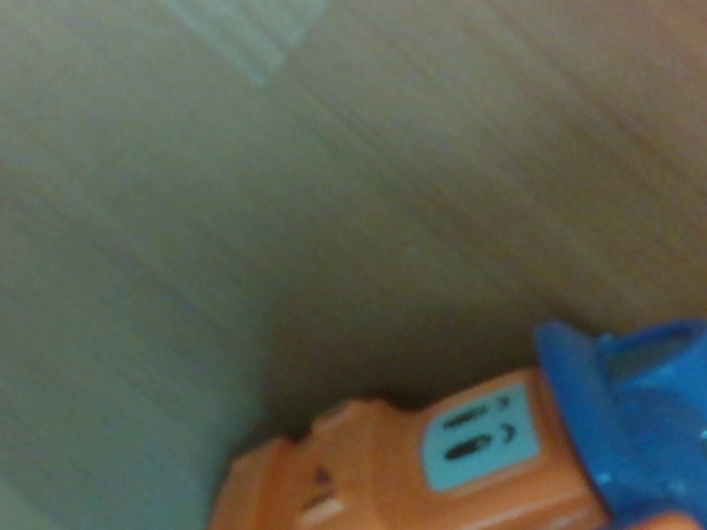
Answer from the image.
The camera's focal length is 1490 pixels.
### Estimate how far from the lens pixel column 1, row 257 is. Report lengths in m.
0.157 m

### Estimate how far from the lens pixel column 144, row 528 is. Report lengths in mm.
165 mm

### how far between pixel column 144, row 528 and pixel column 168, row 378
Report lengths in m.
0.018 m

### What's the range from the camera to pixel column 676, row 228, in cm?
15.1 cm

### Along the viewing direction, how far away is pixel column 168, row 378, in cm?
16.0 cm

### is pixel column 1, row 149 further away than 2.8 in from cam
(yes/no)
yes

